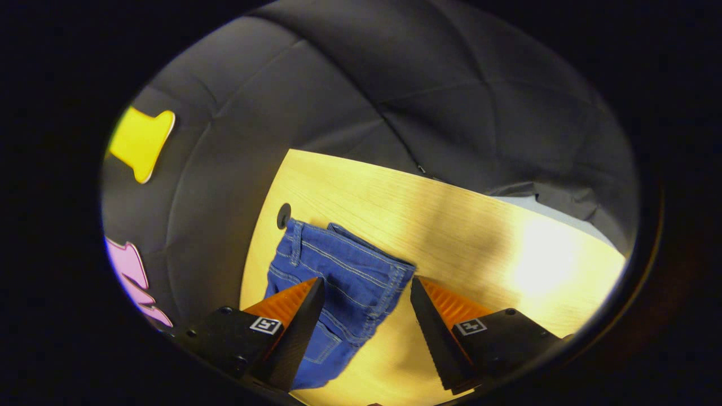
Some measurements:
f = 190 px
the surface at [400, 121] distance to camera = 402 mm
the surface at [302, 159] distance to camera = 296 mm
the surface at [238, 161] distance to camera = 257 mm
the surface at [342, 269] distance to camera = 166 mm
